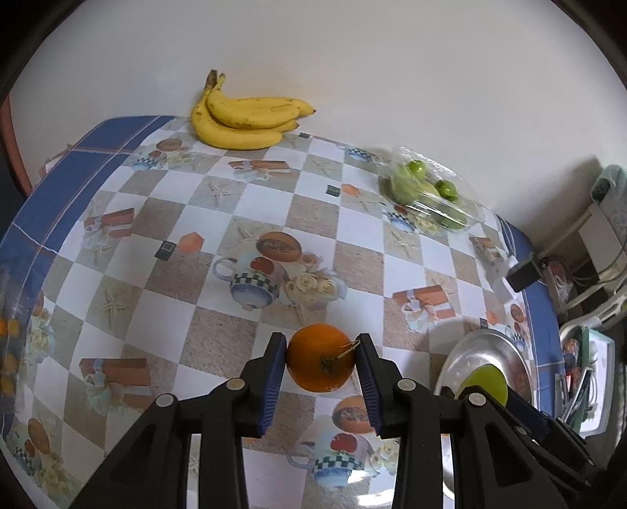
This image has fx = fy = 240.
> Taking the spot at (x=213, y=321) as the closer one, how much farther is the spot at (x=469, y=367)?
Approximately 1.7 inches
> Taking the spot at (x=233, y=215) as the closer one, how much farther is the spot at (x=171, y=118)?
Approximately 3.3 inches
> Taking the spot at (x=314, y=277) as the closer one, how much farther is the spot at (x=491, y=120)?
Approximately 1.9 inches
